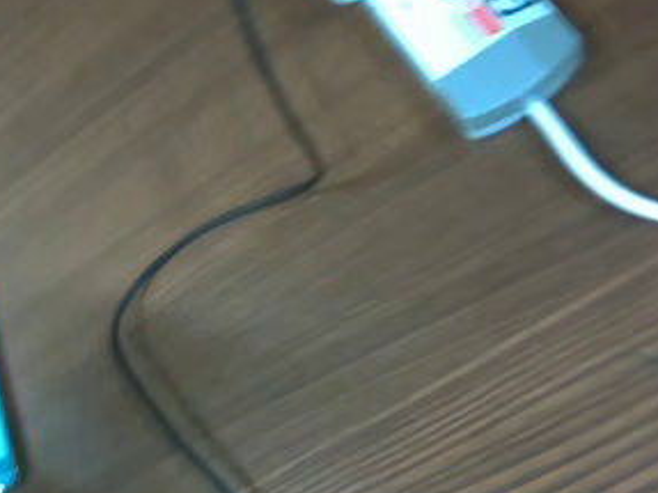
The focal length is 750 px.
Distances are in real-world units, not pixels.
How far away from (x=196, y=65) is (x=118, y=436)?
9.56 inches

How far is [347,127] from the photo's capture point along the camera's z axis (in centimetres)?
43.3

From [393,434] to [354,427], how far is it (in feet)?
0.064

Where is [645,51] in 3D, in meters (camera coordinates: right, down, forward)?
(0.148, -0.093, 0.395)

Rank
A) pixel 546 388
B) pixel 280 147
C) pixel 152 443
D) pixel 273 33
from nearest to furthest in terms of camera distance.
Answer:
pixel 546 388 → pixel 152 443 → pixel 280 147 → pixel 273 33

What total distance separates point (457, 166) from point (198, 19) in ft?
0.690

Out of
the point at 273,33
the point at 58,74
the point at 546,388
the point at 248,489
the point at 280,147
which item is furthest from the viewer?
the point at 58,74

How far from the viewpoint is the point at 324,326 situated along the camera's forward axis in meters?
0.398

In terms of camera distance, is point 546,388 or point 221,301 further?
point 221,301

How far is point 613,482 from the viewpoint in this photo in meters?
0.337

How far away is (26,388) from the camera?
0.444 meters

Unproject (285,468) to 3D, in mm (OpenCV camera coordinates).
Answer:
(-23, 114, 379)

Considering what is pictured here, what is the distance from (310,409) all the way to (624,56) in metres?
0.232

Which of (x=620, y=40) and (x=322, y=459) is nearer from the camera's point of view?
(x=322, y=459)

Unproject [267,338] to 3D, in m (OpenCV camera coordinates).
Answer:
(-0.035, 0.050, 0.406)

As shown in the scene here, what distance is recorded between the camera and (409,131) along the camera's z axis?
0.420m

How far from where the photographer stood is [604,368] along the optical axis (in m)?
0.353

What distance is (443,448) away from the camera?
36.0 cm

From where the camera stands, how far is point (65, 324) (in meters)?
0.451

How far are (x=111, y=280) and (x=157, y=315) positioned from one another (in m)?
0.043

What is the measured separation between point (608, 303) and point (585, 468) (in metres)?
0.074

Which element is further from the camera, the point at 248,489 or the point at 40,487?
the point at 40,487

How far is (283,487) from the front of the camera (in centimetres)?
37.7
